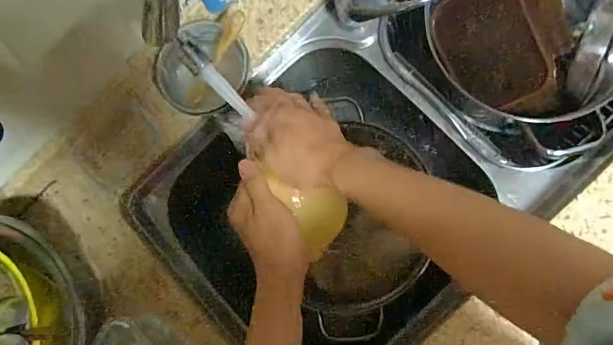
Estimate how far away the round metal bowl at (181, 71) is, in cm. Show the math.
Endpoints: (172, 107), (240, 40)
Actual span ≈ 12.3 cm
Span in pixels = √((240 - 172)² + (107 - 40)²) = 95 px
Focal length ≈ 420 px
Distance = focal length · actual span / span in pixels = 420 · 12.3 / 95 = 54.4 cm
